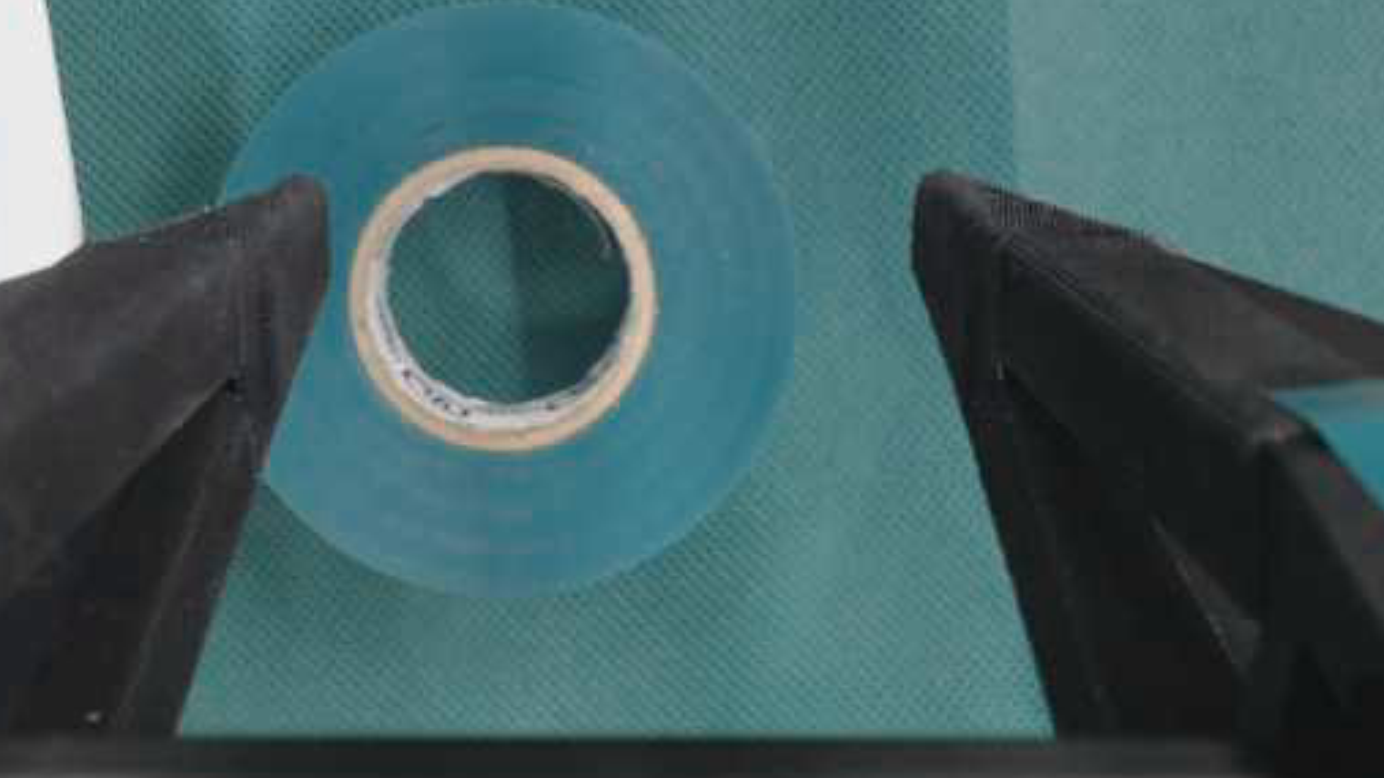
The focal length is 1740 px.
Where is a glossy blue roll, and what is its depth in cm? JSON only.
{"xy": [440, 514], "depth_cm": 21.1}
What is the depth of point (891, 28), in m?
0.228
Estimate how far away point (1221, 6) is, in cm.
22.8
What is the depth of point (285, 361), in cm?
16.4
